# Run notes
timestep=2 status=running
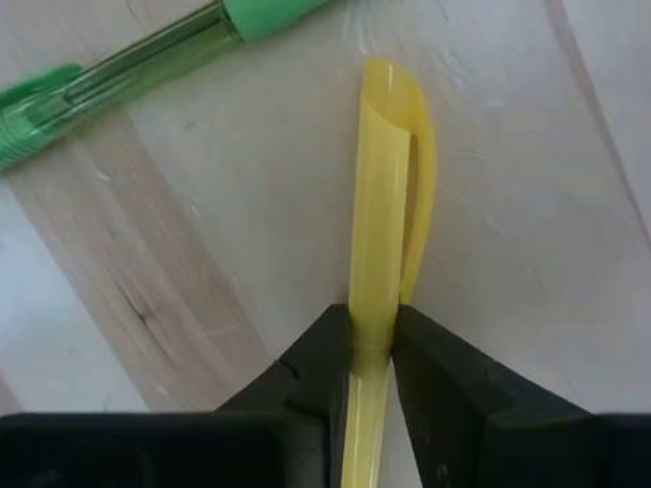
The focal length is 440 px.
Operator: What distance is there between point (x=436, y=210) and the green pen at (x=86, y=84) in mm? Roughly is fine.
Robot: Around 77 millimeters
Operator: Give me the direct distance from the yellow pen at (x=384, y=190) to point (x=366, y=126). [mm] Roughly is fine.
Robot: Around 13 millimeters
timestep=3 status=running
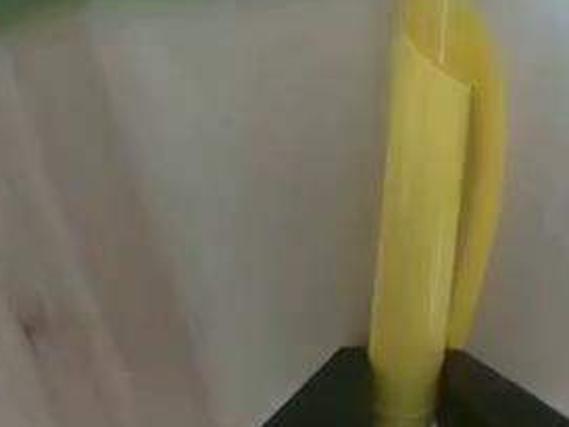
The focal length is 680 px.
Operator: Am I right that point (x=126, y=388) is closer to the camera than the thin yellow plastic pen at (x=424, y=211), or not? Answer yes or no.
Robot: No
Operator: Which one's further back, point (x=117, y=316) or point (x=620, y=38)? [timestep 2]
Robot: Point (x=117, y=316)
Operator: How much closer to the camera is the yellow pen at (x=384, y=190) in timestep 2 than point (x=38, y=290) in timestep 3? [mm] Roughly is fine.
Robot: 22 millimeters
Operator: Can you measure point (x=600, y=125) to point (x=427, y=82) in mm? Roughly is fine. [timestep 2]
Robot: Around 36 millimeters
